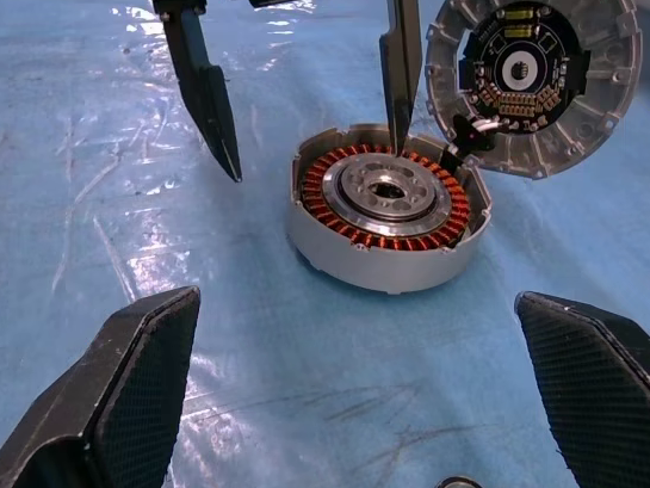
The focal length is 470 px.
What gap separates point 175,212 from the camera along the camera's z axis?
231 millimetres

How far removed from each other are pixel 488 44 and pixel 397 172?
6.5cm

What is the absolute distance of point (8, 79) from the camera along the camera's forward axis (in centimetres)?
31.7

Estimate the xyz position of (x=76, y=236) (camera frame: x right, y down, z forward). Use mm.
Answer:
(-118, -3, 218)

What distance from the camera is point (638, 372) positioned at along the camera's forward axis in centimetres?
7.0

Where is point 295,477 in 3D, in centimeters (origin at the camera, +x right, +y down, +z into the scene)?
(-1.0, 7.5, 14.9)

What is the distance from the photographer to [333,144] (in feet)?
0.768

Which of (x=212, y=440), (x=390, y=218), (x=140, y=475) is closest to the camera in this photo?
(x=140, y=475)

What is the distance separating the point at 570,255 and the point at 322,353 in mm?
143

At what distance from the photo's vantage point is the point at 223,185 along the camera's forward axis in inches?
9.80

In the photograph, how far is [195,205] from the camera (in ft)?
0.774

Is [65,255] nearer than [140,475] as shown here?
No

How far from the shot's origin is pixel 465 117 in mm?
221

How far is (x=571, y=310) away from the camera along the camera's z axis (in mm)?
87

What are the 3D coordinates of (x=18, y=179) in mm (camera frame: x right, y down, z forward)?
(-163, -34, 243)

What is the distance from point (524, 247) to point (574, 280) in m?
0.028

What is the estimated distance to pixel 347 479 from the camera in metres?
0.151

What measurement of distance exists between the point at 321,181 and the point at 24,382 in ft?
0.463

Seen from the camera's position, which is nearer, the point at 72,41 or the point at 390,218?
the point at 390,218

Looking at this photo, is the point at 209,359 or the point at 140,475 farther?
the point at 209,359

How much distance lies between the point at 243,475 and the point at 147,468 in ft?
0.280

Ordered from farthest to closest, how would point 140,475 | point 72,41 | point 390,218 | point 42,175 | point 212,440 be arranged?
point 72,41 → point 42,175 → point 390,218 → point 212,440 → point 140,475

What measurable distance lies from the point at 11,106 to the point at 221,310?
0.220 m
